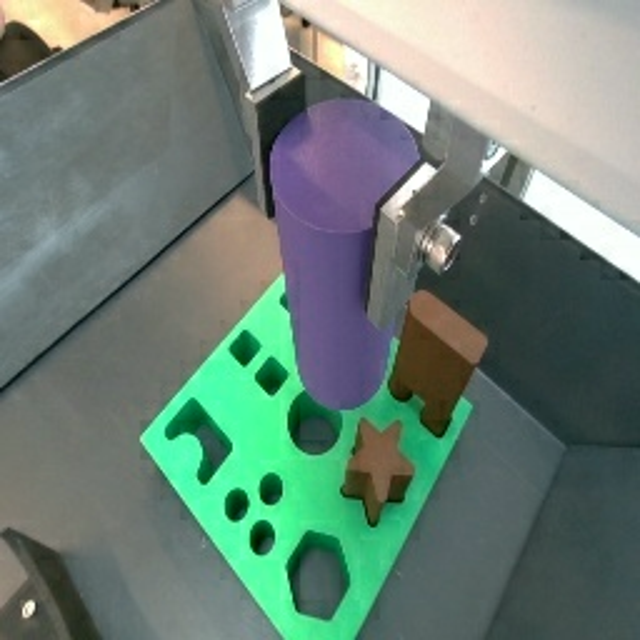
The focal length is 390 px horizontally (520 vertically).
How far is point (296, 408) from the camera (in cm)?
39.9
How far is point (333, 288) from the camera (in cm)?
13.4
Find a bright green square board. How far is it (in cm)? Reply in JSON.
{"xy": [246, 398], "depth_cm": 38.6}
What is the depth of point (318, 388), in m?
0.184
